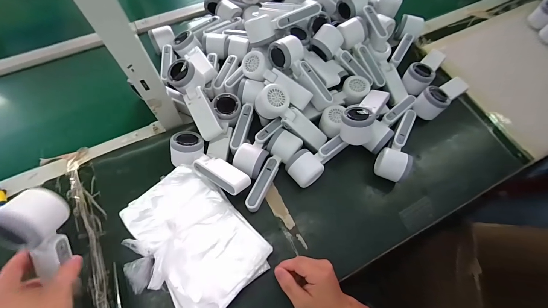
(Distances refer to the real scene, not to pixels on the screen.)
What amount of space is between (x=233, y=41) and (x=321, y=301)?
1.826 ft

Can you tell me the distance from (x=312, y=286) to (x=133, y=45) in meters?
0.428

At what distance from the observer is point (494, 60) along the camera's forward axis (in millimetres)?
786

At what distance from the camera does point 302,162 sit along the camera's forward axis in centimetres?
48.2

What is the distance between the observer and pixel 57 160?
0.528m

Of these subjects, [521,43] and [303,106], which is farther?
[521,43]

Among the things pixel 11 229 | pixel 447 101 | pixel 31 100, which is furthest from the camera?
pixel 31 100

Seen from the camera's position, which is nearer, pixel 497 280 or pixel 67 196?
pixel 67 196

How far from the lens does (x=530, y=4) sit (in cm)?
75.4

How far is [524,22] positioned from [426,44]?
311 mm

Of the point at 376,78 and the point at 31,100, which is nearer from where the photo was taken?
the point at 376,78

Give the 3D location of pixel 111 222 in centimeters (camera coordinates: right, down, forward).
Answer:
(-28.7, 12.1, 46.6)

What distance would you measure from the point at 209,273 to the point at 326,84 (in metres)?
0.408

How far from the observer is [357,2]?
606mm

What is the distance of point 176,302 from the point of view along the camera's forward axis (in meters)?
0.382

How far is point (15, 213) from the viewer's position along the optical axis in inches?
11.55

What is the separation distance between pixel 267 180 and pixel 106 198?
11.80 inches

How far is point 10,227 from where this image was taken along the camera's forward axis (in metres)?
0.292

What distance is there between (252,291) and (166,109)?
0.365 meters

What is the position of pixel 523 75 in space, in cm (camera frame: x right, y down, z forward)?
(71.2, -22.5, 72.3)

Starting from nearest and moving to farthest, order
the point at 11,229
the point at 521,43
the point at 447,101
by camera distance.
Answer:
the point at 11,229 → the point at 447,101 → the point at 521,43

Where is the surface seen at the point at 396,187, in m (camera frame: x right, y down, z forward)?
(0.246, 0.066, 0.515)

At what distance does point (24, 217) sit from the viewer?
29.7 cm
